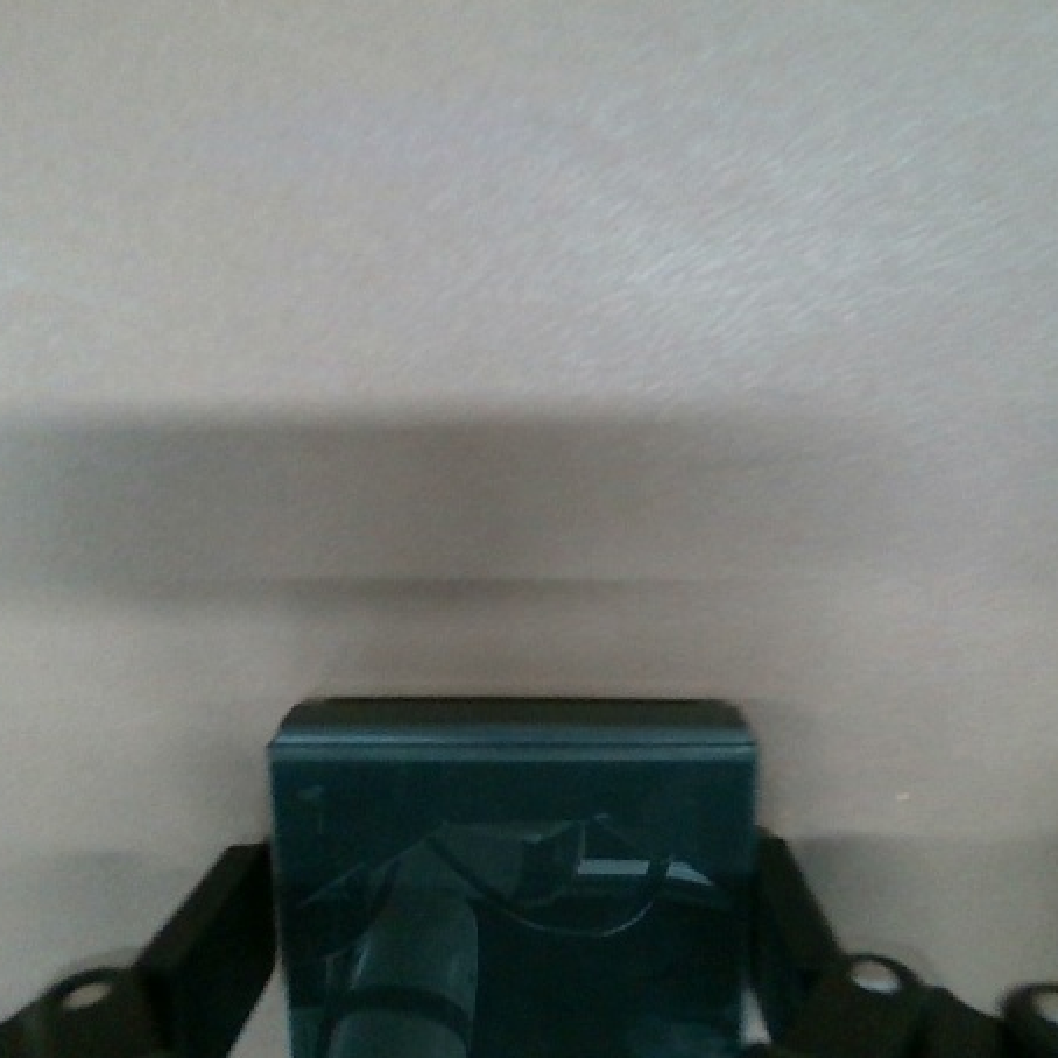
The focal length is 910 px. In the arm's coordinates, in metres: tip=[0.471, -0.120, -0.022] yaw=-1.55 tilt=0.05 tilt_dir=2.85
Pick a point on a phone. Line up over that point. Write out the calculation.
Phone: pixel (511, 886)
Spot straight below the gripper: (507, 867)
Gap right in the image ≈ 0.003 m
Gap up in the image ≈ 0.014 m (measured parallel to the ground, though from here the point appears below the landing spot)
Image right, in the arm's axes = (cos(yaw), sin(yaw)) = (cos(-1.55), sin(-1.55)) = (0.021, -1.000)
Image up, in the arm's axes = (-sin(yaw), cos(yaw)) = (1.000, 0.021)
Move = gap right · image right + gap up · image up = 0.003 · (0.021, -1.000) + 0.014 · (1.000, 0.021) = (0.014, -0.003) m
Goal = tip + move = (0.471, -0.120) + (0.014, -0.003) = (0.485, -0.123) m
Length of the move = √(0.014² + (-0.003)²) = 0.014 m
Already lined up (within 0.02 m)? 0.014 < 0.02, so yes
